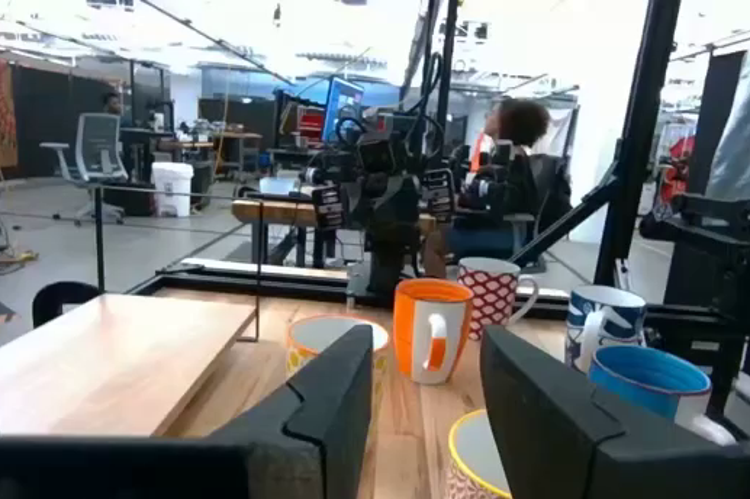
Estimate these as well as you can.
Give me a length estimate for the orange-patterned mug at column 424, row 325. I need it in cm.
11.7
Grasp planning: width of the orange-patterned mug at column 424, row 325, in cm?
8.0
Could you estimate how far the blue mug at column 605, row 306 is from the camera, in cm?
52.2
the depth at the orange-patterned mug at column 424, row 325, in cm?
49.6
